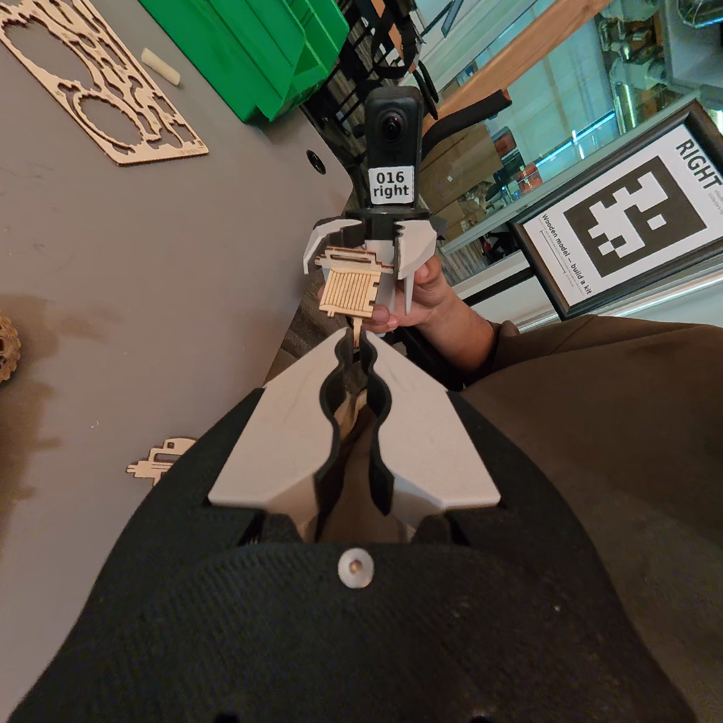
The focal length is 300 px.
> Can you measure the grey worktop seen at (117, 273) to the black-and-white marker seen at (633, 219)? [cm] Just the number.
76.4
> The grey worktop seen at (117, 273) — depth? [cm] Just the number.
17.3
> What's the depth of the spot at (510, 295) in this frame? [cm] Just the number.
275.0
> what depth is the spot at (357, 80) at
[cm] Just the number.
208.2
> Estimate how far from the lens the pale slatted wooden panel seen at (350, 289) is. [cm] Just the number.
15.5
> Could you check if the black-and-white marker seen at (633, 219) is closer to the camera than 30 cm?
nope
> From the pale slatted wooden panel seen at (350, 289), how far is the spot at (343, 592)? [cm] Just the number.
13.0
